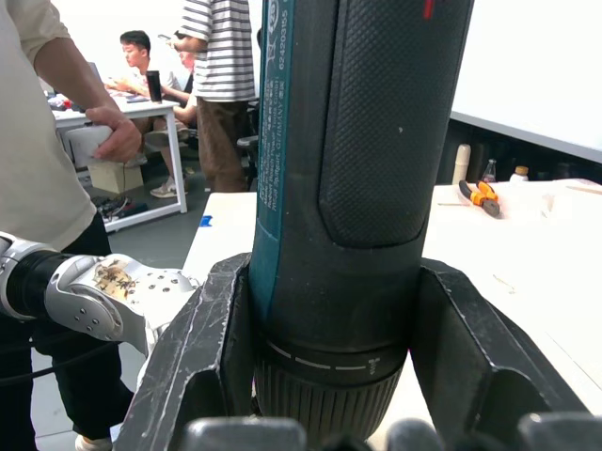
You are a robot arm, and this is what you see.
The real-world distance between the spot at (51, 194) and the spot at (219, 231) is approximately 29.4 cm.
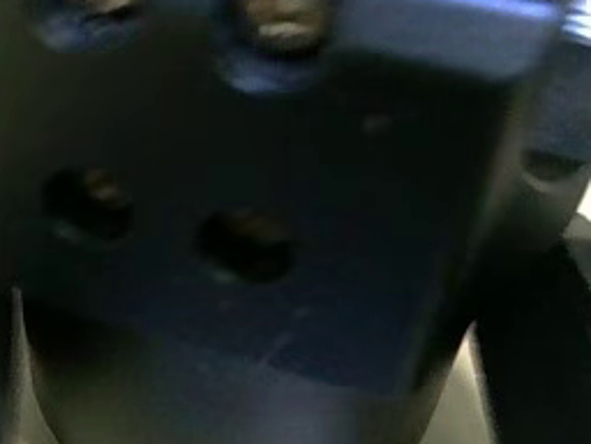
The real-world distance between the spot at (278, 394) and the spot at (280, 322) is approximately 1.4 cm.
